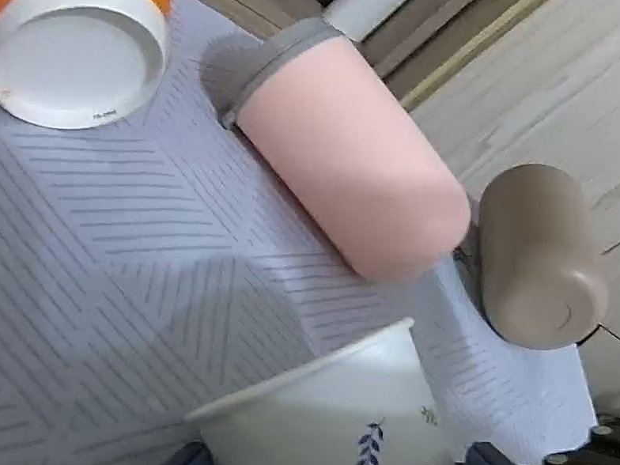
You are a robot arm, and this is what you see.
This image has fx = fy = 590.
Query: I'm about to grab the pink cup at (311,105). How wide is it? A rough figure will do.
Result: Something like 2 inches.
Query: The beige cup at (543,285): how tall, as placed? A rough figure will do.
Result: It stands 3 inches high.
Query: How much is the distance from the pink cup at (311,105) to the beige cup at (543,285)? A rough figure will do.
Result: Around 6 inches.
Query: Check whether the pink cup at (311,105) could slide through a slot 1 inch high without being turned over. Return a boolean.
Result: False
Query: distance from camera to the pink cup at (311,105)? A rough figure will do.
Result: 9 inches from the camera.
